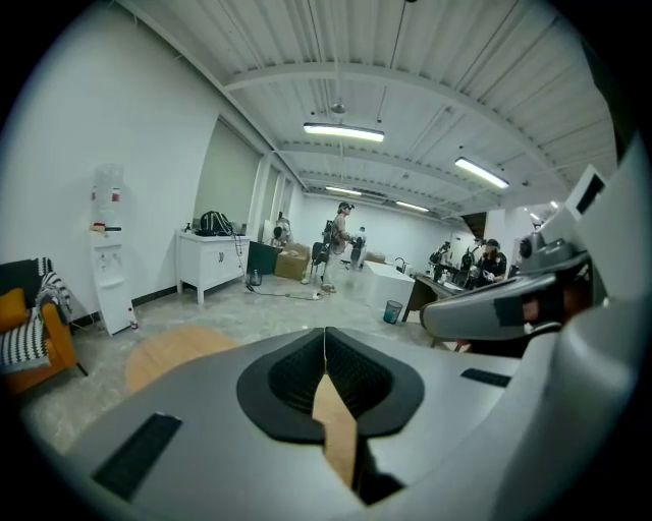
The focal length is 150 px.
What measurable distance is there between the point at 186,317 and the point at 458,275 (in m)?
4.987

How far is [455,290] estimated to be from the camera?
1.312 meters

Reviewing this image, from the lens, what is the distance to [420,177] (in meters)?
3.290

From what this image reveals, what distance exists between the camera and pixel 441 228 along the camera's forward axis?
178.20 inches

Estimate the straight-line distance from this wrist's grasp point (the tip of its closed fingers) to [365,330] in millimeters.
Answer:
1915

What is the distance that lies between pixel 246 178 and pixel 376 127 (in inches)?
100.47

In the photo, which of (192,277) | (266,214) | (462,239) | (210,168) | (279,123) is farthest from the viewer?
(462,239)

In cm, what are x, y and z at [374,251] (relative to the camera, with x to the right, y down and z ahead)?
(168.7, -16.1, 488.3)

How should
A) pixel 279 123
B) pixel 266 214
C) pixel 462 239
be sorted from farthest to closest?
pixel 462 239, pixel 266 214, pixel 279 123

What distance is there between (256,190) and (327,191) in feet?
8.148

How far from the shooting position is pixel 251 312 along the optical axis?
1638 mm

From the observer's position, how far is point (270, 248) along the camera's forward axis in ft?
9.181

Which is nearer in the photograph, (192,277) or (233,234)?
(192,277)

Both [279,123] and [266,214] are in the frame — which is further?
[266,214]

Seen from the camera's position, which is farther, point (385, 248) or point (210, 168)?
point (385, 248)

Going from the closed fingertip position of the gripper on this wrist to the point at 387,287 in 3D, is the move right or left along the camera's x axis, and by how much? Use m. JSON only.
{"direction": "right", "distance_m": 1.038}

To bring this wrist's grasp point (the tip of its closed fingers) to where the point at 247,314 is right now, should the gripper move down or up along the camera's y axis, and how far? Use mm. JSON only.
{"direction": "down", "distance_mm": 608}

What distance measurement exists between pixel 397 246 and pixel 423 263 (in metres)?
1.104

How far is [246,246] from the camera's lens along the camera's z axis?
226.7 centimetres

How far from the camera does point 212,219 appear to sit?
1.685 m

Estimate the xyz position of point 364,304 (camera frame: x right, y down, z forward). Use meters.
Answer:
(0.706, 0.823, 2.513)

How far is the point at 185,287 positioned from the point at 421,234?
6080mm

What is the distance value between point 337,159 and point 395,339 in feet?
12.784

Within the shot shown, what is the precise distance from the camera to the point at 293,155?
11.494 feet

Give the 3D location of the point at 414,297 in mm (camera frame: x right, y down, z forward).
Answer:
(1301, 585, 1968)

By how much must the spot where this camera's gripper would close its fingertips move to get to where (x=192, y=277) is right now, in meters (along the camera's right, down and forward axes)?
(-1.538, 0.189, 1.368)

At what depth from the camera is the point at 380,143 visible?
2.442m
